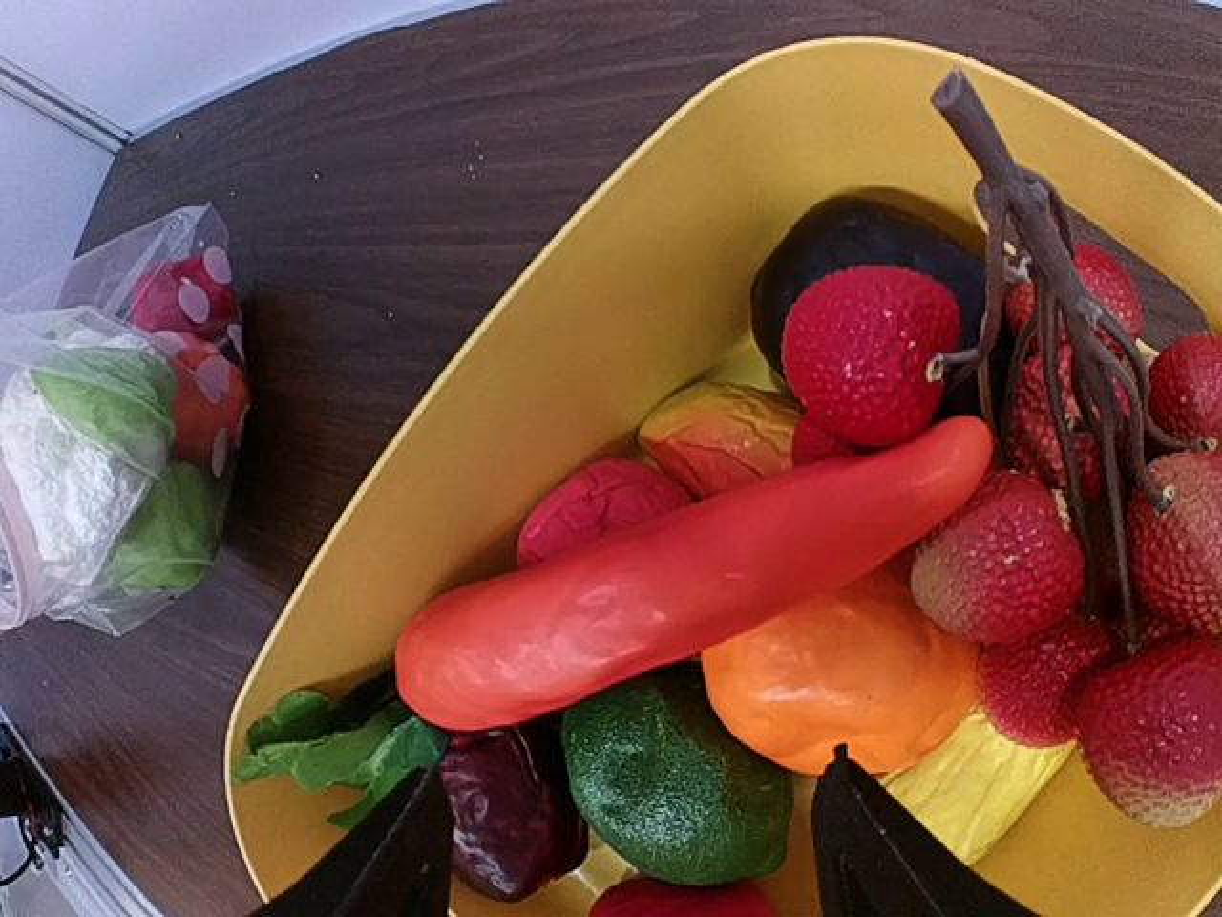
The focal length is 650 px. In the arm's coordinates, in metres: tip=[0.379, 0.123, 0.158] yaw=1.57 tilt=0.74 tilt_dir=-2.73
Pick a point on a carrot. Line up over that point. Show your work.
Carrot: pixel (510, 648)
Where the gripper would land: (730, 725)
Offset right in the picture ≈ -0.049 m
Offset up in the picture ≈ 0.023 m
Picture right, in the arm's axes = (cos(yaw), sin(yaw)) = (cos(1.57), sin(1.57)) = (0.001, 1.000)
Picture up, in the arm's axes = (-sin(yaw), cos(yaw)) = (-1.000, 0.001)
Move = offset right × picture right + offset up × picture up = -0.049 × (0.001, 1.000) + 0.023 × (-1.000, 0.001) = (-0.023, -0.049) m
Target = tip + move = (0.379, 0.123) + (-0.023, -0.049) = (0.356, 0.074) m
Distance to move = √((-0.023)² + (-0.049)²) = 0.054 m
Lined up to begin with (within 0.02 m)? 0.054 ≥ 0.02, so no
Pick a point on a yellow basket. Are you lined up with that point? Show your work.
Yellow basket: pixel (625, 310)
Where the gripper would land: (730, 725)
Offset right in the picture ≈ -0.023 m
Offset up in the picture ≈ 0.117 m
Picture right, in the arm's axes = (cos(yaw), sin(yaw)) = (cos(1.57), sin(1.57)) = (0.001, 1.000)
Picture up, in the arm's axes = (-sin(yaw), cos(yaw)) = (-1.000, 0.001)
Move = offset right × picture right + offset up × picture up = -0.023 × (0.001, 1.000) + 0.117 × (-1.000, 0.001) = (-0.117, -0.023) m
Target = tip + move = (0.379, 0.123) + (-0.117, -0.023) = (0.262, 0.100) m
Distance to move = √((-0.117)² + (-0.023)²) = 0.119 m
Lined up (within 0.02 m)? 0.119 ≥ 0.02, so no
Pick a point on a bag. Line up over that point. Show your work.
Bag: pixel (125, 400)
Where the gripper would land: (730, 725)
Offset right in the picture ≈ -0.218 m
Offset up in the picture ≈ 0.105 m
Picture right, in the arm's axes = (cos(yaw), sin(yaw)) = (cos(1.57), sin(1.57)) = (0.001, 1.000)
Picture up, in the arm's axes = (-sin(yaw), cos(yaw)) = (-1.000, 0.001)
Move = offset right × picture right + offset up × picture up = -0.218 × (0.001, 1.000) + 0.105 × (-1.000, 0.001) = (-0.105, -0.218) m
Target = tip + move = (0.379, 0.123) + (-0.105, -0.218) = (0.274, -0.095) m
Distance to move = √((-0.105)² + (-0.218)²) = 0.242 m
Lined up to begin with (within 0.02 m)? 0.242 ≥ 0.02, so no
